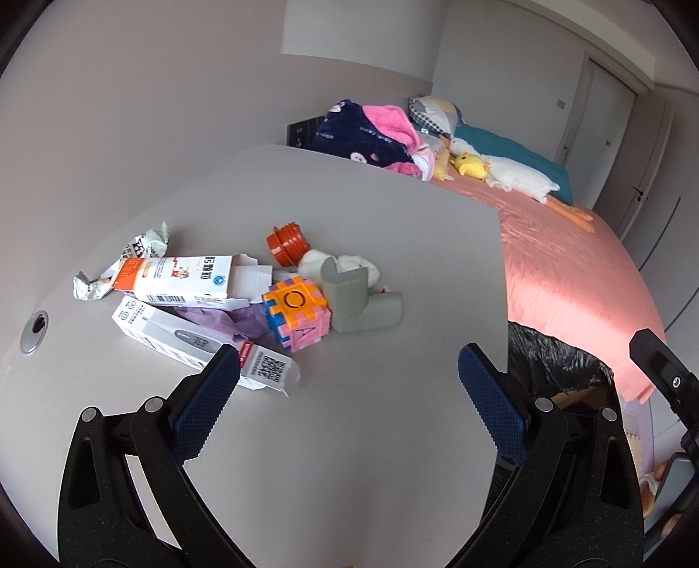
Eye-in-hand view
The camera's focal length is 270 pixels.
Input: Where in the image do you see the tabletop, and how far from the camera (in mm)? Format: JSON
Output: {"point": [371, 244], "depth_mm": 313}
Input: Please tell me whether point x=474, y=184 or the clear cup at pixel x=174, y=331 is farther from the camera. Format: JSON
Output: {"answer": null}
